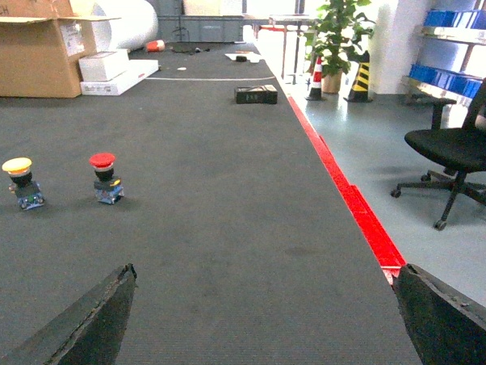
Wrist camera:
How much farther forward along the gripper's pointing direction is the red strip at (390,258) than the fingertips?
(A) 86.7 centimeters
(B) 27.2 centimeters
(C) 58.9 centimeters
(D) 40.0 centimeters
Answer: (B) 27.2 centimeters
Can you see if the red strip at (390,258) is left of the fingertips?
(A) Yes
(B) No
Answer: (B) No
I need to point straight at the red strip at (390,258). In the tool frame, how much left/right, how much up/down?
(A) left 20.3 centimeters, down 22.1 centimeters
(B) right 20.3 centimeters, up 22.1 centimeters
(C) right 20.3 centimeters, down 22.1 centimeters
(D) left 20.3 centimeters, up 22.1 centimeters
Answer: (C) right 20.3 centimeters, down 22.1 centimeters
